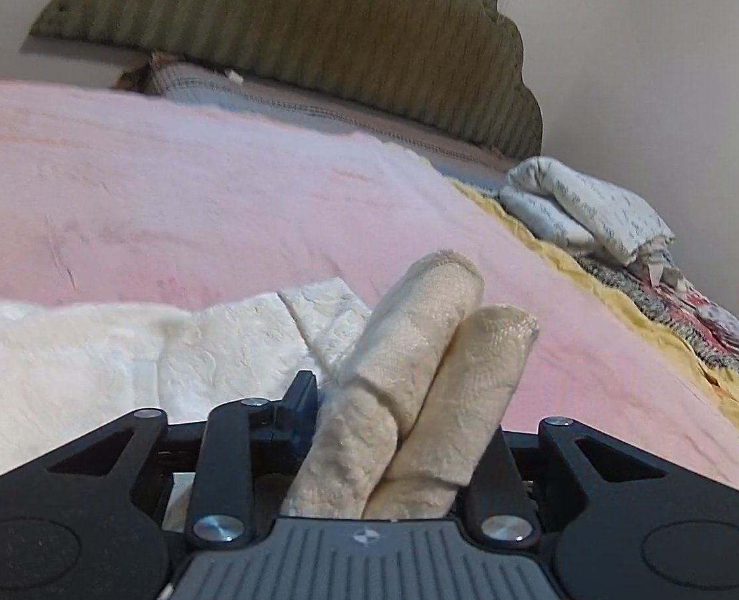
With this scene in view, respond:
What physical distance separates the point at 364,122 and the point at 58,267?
1.311 metres

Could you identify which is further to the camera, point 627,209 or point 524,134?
point 524,134

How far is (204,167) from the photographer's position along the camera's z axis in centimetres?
45.7

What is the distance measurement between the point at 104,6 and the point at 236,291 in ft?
3.976

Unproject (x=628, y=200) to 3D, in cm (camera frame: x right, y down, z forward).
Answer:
(60.0, -22.3, 100.8)

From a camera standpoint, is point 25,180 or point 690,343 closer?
point 25,180

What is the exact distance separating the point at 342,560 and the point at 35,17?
4.826 feet

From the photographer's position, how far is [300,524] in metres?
0.064

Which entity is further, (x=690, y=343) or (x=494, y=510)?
(x=690, y=343)

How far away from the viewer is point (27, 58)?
3.221ft

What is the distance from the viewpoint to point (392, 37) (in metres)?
1.444

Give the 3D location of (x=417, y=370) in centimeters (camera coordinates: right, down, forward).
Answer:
(0.8, 1.2, 8.3)

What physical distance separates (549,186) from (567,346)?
25.25 inches

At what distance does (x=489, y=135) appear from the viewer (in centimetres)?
185.7

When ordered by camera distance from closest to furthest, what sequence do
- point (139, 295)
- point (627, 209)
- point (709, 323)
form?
point (139, 295), point (709, 323), point (627, 209)

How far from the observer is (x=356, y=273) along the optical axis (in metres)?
0.383

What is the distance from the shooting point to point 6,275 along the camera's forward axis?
0.719 feet

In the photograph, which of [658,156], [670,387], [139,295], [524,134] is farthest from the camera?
[524,134]

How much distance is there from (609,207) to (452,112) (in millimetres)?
959

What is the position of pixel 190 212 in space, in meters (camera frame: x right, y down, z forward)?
(-0.139, -0.067, 0.363)

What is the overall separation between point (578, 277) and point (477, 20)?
1278 mm

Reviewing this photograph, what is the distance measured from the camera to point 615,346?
49.0 centimetres

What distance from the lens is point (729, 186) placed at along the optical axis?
4.722ft
